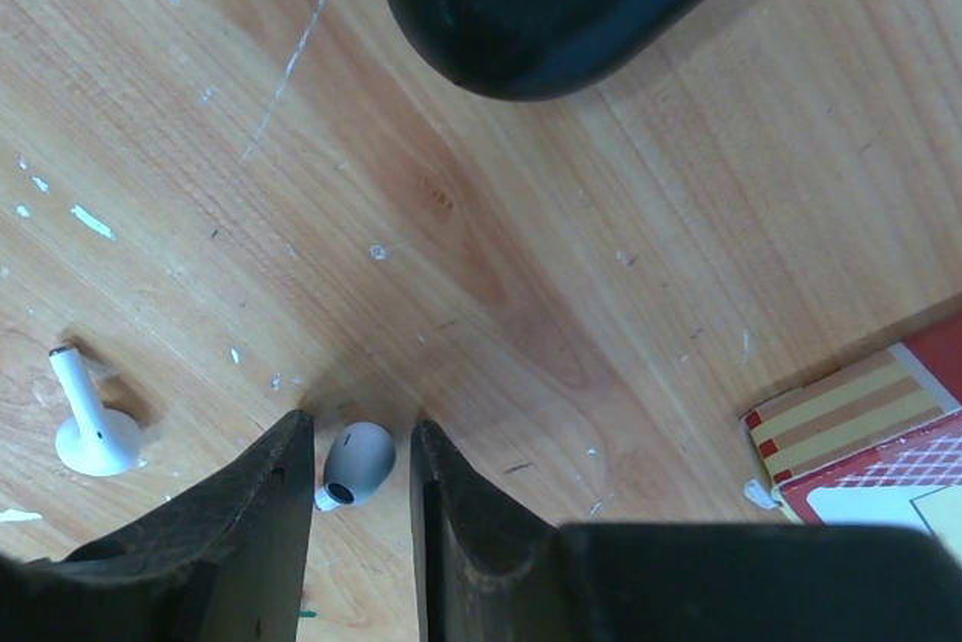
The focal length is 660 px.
Prompt: i need the depth for the white earbud at 362,452
[A] 10 inches [B] 3 inches [C] 6 inches
Response: [C] 6 inches

